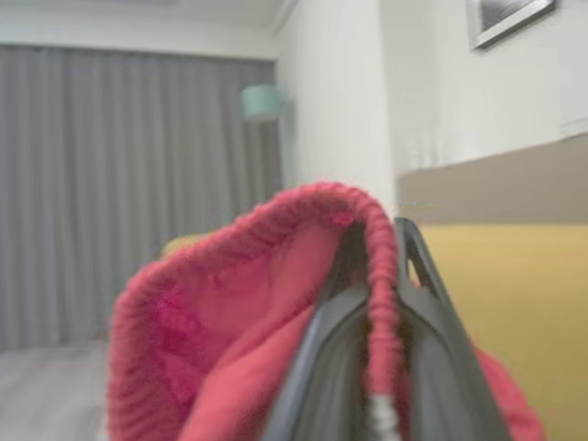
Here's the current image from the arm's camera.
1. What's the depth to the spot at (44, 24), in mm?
about 3356mm
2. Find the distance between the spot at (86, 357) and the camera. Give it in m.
about 2.903m
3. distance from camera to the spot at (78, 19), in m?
about 3.409m
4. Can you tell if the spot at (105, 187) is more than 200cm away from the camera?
yes
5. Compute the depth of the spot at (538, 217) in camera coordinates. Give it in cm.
about 109.5cm
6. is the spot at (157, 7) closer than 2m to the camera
no
